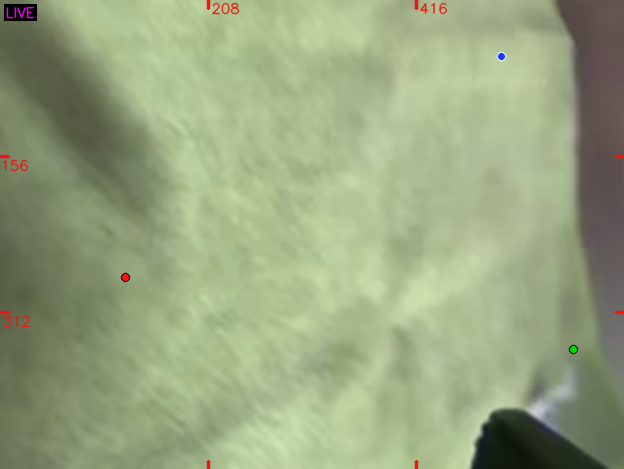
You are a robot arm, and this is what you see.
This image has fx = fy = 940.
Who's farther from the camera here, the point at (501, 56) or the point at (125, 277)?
the point at (501, 56)

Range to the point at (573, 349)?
32 cm

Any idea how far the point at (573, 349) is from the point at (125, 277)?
22 cm

